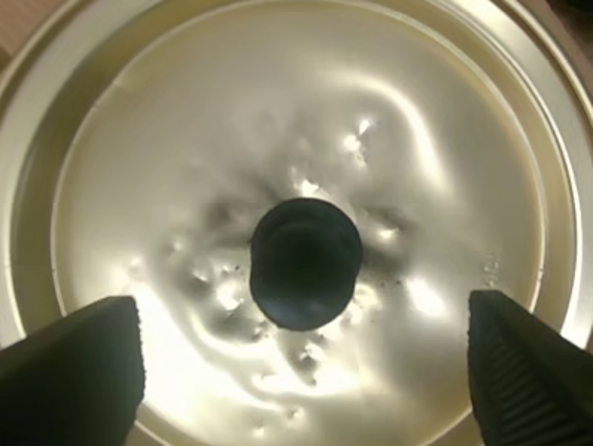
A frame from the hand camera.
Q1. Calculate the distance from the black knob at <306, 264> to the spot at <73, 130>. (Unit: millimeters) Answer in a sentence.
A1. It's about 74 millimeters.

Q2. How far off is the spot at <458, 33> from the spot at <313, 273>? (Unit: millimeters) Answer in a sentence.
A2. My estimate is 75 millimeters.

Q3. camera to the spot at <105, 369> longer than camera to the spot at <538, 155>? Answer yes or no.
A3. no

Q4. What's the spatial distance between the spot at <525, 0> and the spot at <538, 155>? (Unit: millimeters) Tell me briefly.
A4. ~70 millimeters

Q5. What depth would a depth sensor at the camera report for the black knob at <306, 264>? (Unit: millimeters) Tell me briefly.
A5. Estimated at 127 millimeters.

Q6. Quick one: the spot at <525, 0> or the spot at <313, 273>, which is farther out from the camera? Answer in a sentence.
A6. The spot at <525, 0> is the farther one.

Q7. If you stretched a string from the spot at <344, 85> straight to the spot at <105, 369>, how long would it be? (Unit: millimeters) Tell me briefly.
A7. approx 86 millimeters

